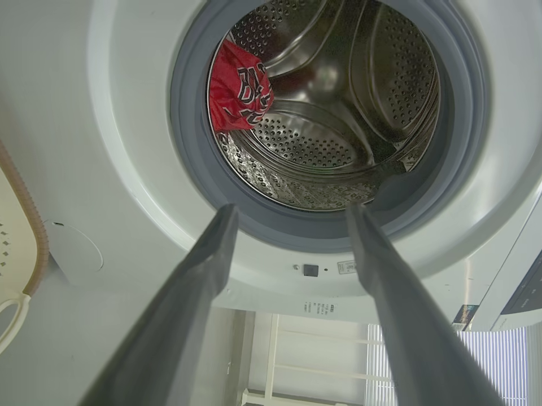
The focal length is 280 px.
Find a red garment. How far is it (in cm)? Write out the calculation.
Position in the image: (240, 88)
Edges: (241, 48), (241, 129)
Size in pixels = 129 - 48 = 81 px
Actual size: about 11.9 cm
Depth = focal length * actual size / size in pixels = 280 * 11.9 / 81 = 41.1 cm
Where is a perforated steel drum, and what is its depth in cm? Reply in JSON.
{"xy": [342, 133], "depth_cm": 72.3}
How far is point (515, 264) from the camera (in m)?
0.359
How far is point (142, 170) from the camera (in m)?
0.370
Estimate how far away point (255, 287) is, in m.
0.438
